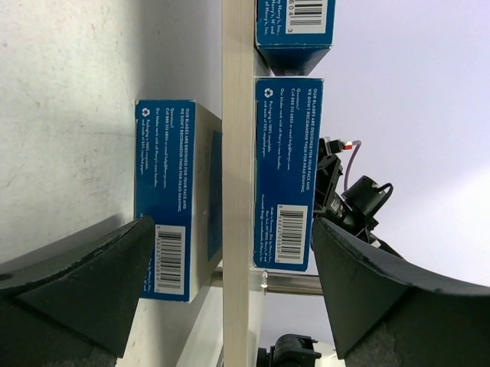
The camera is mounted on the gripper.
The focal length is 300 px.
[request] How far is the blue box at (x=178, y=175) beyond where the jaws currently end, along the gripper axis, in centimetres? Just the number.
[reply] 2.4
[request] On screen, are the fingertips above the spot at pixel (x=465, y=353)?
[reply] yes
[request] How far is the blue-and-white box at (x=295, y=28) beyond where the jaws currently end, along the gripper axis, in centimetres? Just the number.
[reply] 5.1
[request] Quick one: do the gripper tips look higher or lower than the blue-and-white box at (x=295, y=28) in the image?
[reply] lower
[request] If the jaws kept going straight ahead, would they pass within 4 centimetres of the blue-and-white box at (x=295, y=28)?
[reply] no
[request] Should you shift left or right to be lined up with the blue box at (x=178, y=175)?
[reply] left
